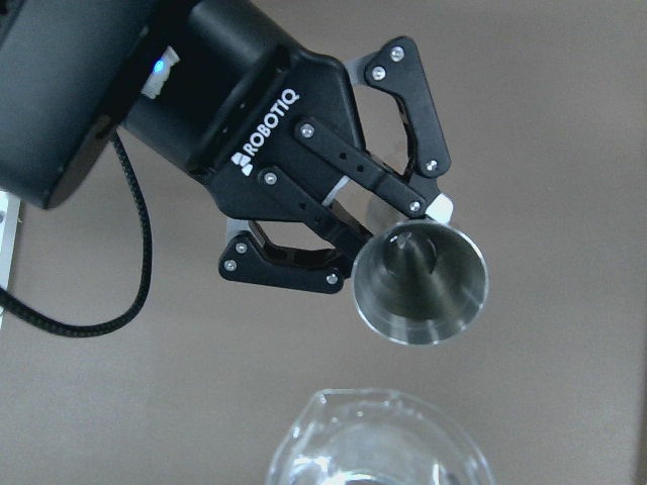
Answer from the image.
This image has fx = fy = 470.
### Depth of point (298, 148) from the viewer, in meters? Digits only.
0.192

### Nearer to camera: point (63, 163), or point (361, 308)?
point (63, 163)

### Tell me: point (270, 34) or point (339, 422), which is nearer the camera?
point (270, 34)

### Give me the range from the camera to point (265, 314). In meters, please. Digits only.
0.406

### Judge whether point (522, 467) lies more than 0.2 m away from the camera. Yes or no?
Yes

